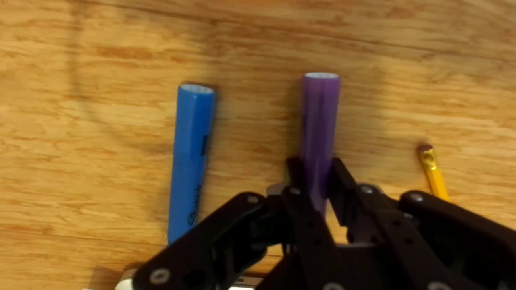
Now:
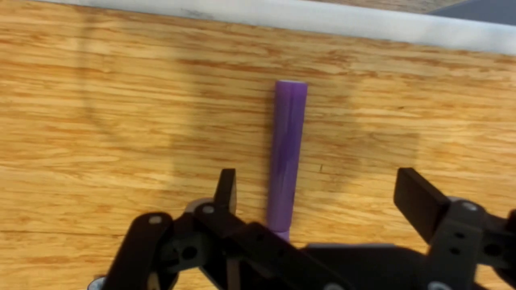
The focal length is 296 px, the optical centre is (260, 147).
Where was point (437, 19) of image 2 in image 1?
out of view
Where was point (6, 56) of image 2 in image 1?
out of view
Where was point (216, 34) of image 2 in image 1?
out of view
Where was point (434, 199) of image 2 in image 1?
on the gripper
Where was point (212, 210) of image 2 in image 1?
on the gripper
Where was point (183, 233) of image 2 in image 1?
on the gripper
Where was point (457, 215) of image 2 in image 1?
on the gripper
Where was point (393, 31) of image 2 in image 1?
out of view
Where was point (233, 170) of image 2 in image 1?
on the gripper
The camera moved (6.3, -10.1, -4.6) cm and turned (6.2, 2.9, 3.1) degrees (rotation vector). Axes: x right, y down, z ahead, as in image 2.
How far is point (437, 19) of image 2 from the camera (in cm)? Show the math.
In image 1: out of view, so can't triangulate
Depth ~ 17.8 cm
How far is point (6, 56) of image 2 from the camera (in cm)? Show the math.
In image 1: out of view, so can't triangulate
Depth ~ 15.8 cm
